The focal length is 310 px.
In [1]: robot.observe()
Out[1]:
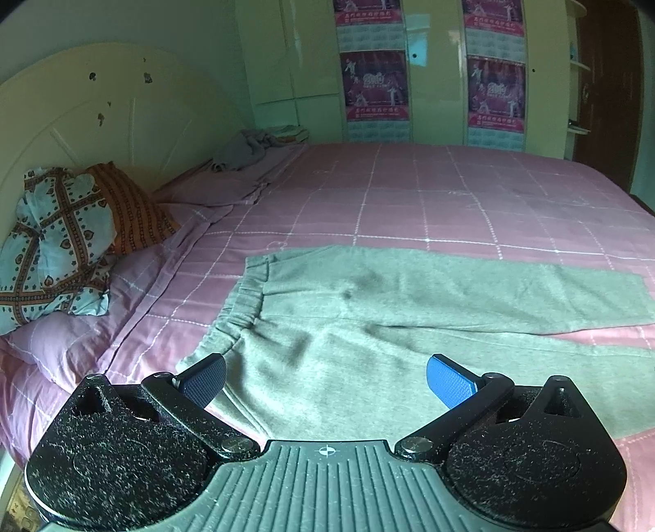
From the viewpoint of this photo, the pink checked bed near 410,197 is 76.4 cm away.
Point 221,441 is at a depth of 6.3 cm.
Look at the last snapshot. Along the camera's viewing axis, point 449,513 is 4.1 cm out.
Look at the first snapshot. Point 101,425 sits 5.5 cm from the camera.
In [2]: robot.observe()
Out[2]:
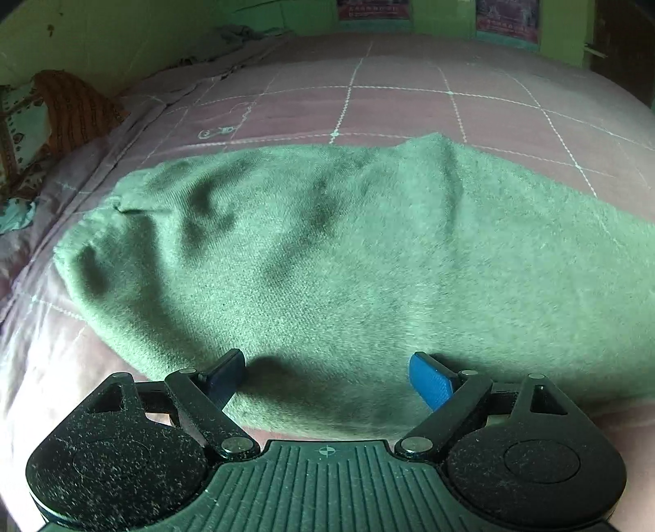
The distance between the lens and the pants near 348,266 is 19.8 cm.
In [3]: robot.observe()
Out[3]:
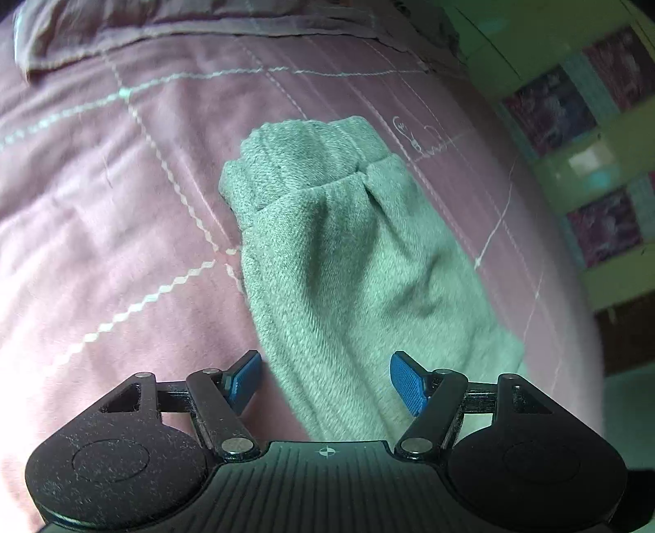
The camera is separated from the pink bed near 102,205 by 12.9 cm.
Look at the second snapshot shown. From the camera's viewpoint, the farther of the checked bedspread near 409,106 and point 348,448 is the checked bedspread near 409,106.
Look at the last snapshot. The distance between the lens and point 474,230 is 38.2 cm.
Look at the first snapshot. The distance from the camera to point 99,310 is 49.9 cm.
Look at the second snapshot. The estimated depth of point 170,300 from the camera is 19.3 cm.
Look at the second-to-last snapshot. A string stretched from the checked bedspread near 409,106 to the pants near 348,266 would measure 29.1 cm.
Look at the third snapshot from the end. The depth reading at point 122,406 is 6.7 cm.
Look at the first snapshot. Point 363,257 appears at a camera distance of 56.4 cm.
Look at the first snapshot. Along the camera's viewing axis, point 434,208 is 69.9 cm out.
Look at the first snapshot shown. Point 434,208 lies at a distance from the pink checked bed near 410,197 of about 8.9 cm.
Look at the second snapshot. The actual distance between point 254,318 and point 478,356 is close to 13.2 cm.
